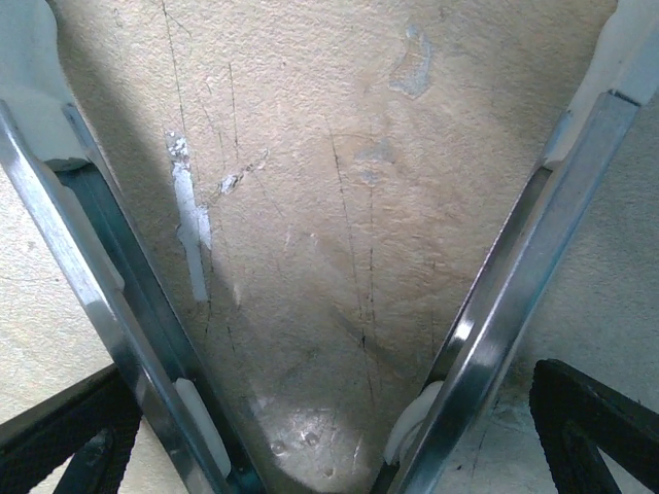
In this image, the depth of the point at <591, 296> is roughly 9.5 centimeters.
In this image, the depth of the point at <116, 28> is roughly 8.8 centimeters.
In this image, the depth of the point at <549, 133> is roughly 9.0 centimeters.
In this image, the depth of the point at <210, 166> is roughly 9.1 centimeters.
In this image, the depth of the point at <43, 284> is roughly 9.5 centimeters.
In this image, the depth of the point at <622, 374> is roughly 9.7 centimeters.
